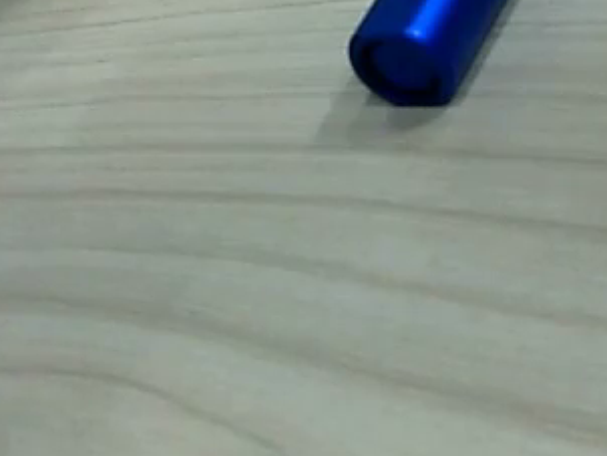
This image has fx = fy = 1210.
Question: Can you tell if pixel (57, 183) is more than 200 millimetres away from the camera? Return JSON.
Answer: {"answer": false}

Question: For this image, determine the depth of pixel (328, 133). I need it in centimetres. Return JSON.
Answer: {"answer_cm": 12.5}

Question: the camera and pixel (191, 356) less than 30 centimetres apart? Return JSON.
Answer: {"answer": true}

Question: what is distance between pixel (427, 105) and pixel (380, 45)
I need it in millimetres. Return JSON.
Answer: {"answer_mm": 9}

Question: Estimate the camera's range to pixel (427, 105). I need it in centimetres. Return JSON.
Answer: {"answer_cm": 12.1}

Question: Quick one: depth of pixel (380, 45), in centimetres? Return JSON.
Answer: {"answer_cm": 11.6}

